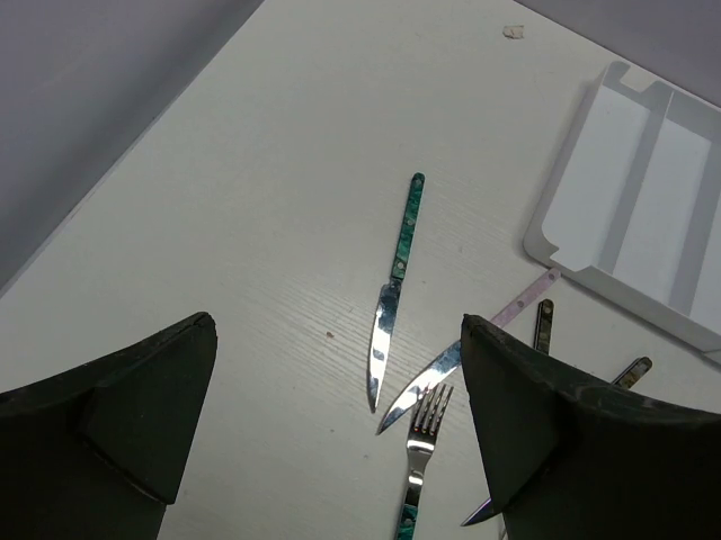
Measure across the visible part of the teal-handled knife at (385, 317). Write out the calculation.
Physical size ≈ 22.2 cm
Endpoints: (368, 398), (416, 174)
Apparent size = √((416 - 368)² + (398 - 174)²) = 229 px
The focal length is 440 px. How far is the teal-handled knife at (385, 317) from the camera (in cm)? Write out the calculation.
Depth = focal length · physical size / apparent size = 440 · 22.2 / 229 = 42.7 cm
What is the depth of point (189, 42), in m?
0.465
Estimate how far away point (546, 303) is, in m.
0.419
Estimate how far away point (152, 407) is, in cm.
10.4
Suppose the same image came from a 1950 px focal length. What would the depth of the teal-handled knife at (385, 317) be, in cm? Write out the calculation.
Depth = focal length · physical size / apparent size = 1950 · 22.2 / 229 = 189.0 cm
